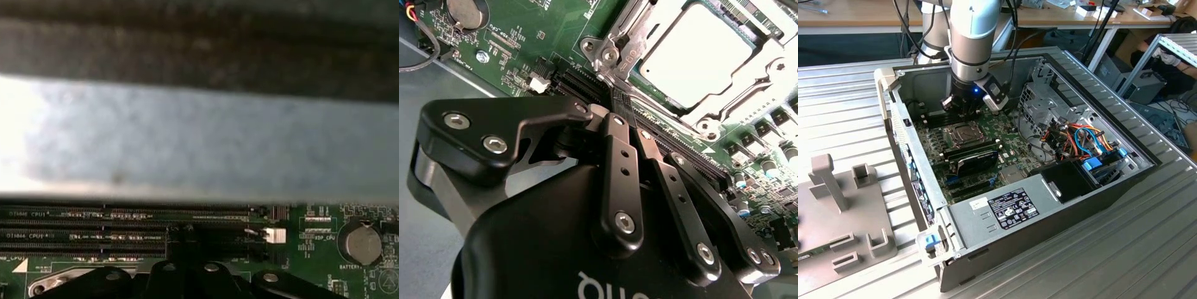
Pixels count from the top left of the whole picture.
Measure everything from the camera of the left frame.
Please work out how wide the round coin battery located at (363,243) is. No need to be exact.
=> 21 mm.
